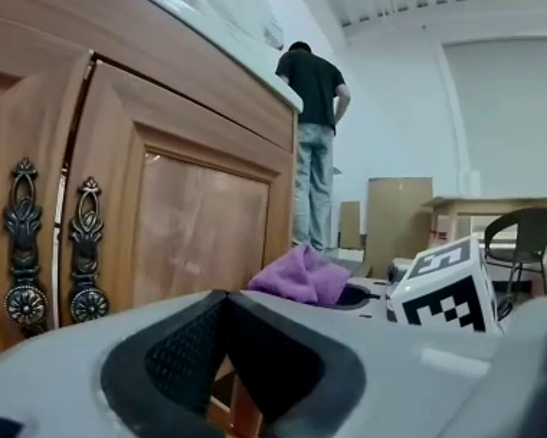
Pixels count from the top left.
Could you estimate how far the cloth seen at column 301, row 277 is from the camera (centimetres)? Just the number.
23.2

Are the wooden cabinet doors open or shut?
Shut

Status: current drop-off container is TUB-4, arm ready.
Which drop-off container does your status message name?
TUB-4

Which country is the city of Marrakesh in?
Marrakesh is in Morocco.

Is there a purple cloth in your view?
Yes, there is.

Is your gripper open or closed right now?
My gripper looks closed, with its dark fingertips meeting.

